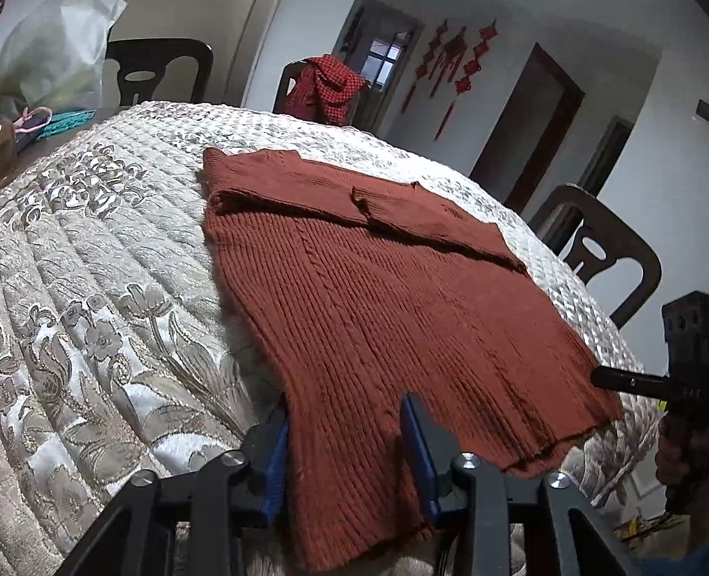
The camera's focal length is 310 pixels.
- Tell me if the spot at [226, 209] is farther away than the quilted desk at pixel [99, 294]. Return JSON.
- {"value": true}
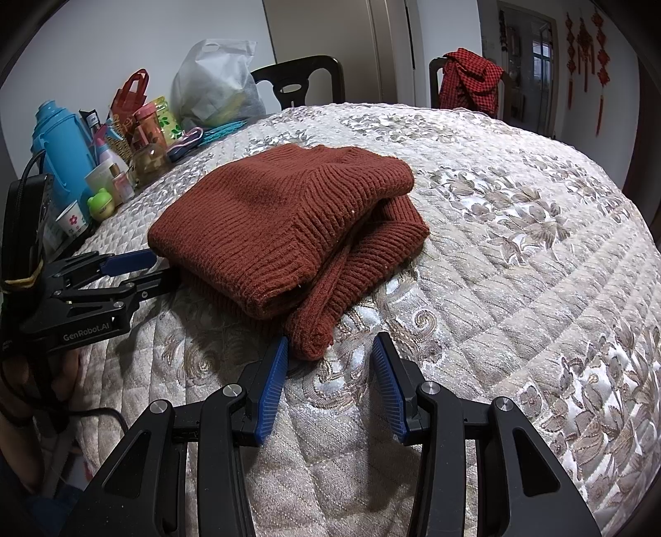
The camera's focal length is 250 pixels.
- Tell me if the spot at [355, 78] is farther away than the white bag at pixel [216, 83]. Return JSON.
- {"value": true}
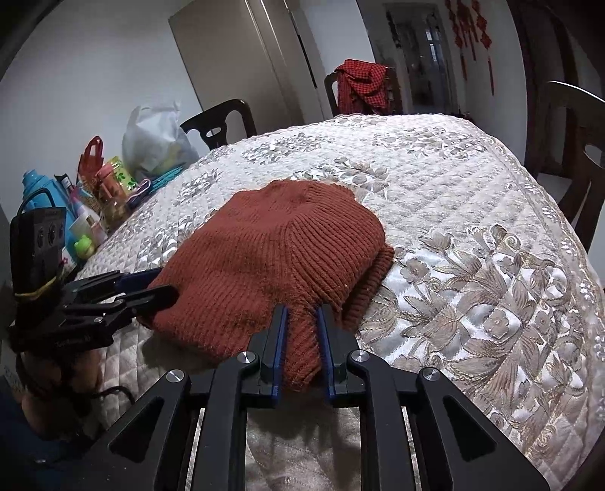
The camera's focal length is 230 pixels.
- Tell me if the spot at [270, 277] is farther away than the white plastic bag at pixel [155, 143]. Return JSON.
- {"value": false}
